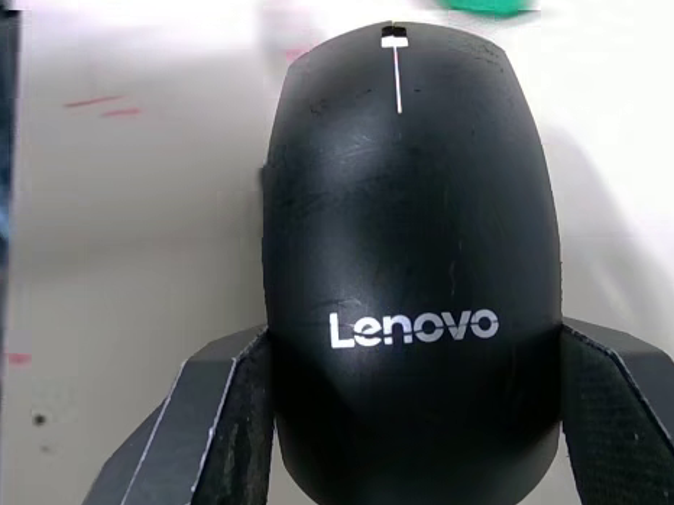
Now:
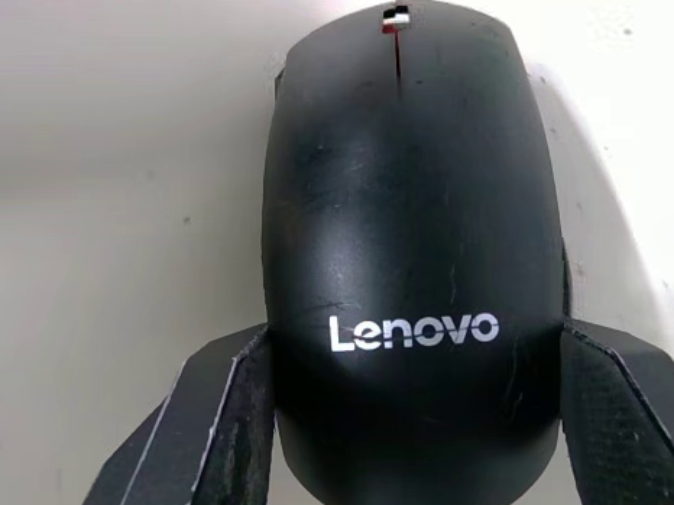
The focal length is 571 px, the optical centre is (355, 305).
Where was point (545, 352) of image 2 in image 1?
on the gripper
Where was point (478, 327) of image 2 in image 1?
moved
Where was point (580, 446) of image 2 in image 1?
on the gripper
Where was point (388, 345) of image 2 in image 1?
moved
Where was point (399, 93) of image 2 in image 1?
moved
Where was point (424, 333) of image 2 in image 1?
moved
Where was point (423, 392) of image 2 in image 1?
moved
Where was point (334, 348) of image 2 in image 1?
moved
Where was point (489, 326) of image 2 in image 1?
moved
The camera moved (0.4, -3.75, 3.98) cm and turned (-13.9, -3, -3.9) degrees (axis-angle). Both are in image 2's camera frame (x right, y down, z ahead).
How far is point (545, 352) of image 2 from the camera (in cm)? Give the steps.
Match in image 1: it moves with the camera, so can't triangulate
Depth ~ 9.1 cm
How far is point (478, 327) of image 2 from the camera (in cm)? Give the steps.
Match in image 1: it moved, so can't triangulate
Depth ~ 8.6 cm
